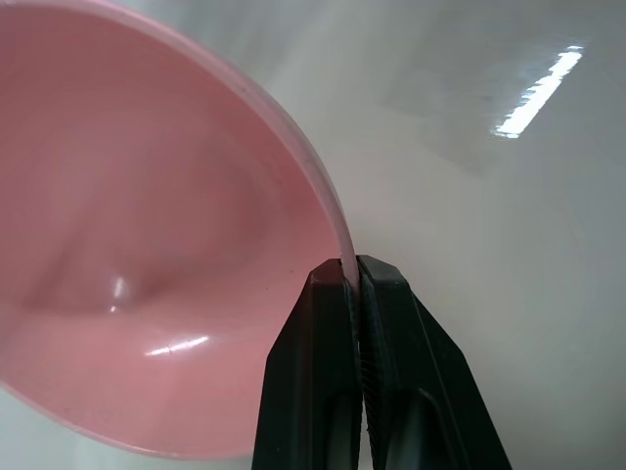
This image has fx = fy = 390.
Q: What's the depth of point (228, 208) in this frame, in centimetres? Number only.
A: 12.5
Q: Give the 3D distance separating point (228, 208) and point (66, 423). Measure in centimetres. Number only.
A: 10.7
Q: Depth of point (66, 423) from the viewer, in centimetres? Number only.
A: 14.5
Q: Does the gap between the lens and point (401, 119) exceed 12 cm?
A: Yes.
